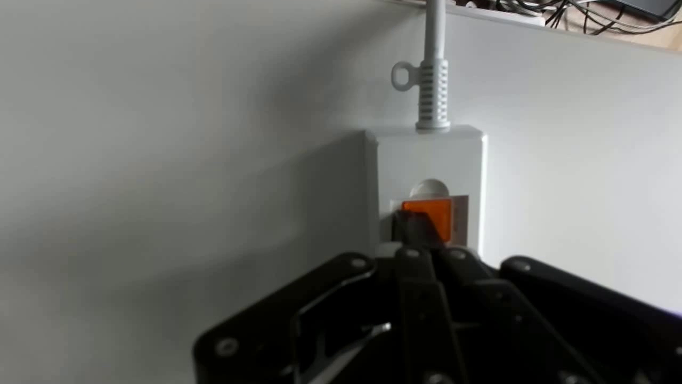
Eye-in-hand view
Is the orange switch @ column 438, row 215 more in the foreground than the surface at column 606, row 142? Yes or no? yes
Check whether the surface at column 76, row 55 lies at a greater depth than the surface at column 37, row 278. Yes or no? no
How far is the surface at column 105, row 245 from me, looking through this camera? 21.3 cm
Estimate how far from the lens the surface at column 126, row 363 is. 23.5 cm
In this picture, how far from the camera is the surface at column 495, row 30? 18.7 cm
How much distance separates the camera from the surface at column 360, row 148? 20.1 cm
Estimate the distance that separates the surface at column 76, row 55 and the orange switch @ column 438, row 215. 18.6 cm
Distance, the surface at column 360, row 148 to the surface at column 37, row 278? 19.4 cm
